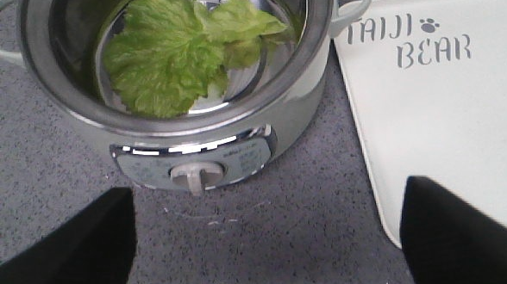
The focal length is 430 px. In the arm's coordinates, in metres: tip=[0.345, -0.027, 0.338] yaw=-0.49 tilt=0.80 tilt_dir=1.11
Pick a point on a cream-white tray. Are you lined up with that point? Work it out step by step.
Cream-white tray: pixel (447, 68)
Going straight down, the gripper lands at: (269, 265)
Offset right in the image ≈ 0.183 m
Offset up in the image ≈ 0.190 m
Image right, in the arm's axes = (cos(yaw), sin(yaw)) = (cos(-0.49), sin(-0.49)) = (0.882, -0.471)
Image up, in the arm's axes = (-sin(yaw), cos(yaw)) = (0.471, 0.882)
Move = offset right × image right + offset up × image up = 0.183 × (0.882, -0.471) + 0.190 × (0.471, 0.882) = (0.251, 0.081) m
New position = tip + move = (0.345, -0.027) + (0.251, 0.081) = (0.596, 0.054) m
Length of the move = √(0.251² + 0.081²) = 0.264 m
Lined up (within 0.02 m)? 0.264 ≥ 0.02, so no
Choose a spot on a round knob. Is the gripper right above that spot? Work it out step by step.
Round knob: pixel (194, 175)
Going straight down, the gripper lands at: (269, 265)
Offset right in the image ≈ -0.052 m
Offset up in the image ≈ 0.054 m
Image right, in the arm's axes = (cos(yaw), sin(yaw)) = (cos(-0.49), sin(-0.49)) = (0.882, -0.471)
Image up, in the arm's axes = (-sin(yaw), cos(yaw)) = (0.471, 0.882)
Move = offset right × image right + offset up × image up = -0.052 × (0.882, -0.471) + 0.054 × (0.471, 0.882) = (-0.020, 0.072) m
New position = tip + move = (0.345, -0.027) + (-0.020, 0.072) = (0.325, 0.045) m
Length of the move = √((-0.020)² + 0.072²) = 0.075 m
Lined up (within 0.02 m)? 0.075 ≥ 0.02, so no
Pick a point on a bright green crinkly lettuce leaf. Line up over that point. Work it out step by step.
Bright green crinkly lettuce leaf: pixel (175, 49)
Going straight down, the gripper lands at: (269, 265)
Offset right in the image ≈ -0.083 m
Offset up in the image ≈ 0.177 m
Image right, in the arm's axes = (cos(yaw), sin(yaw)) = (cos(-0.49), sin(-0.49)) = (0.882, -0.471)
Image up, in the arm's axes = (-sin(yaw), cos(yaw)) = (0.471, 0.882)
Move = offset right × image right + offset up × image up = -0.083 × (0.882, -0.471) + 0.177 × (0.471, 0.882) = (0.010, 0.195) m
New position = tip + move = (0.345, -0.027) + (0.010, 0.195) = (0.355, 0.168) m
Length of the move = √(0.010² + 0.195²) = 0.195 m
Lined up to begin with (within 0.02 m)? 0.195 ≥ 0.02, so no
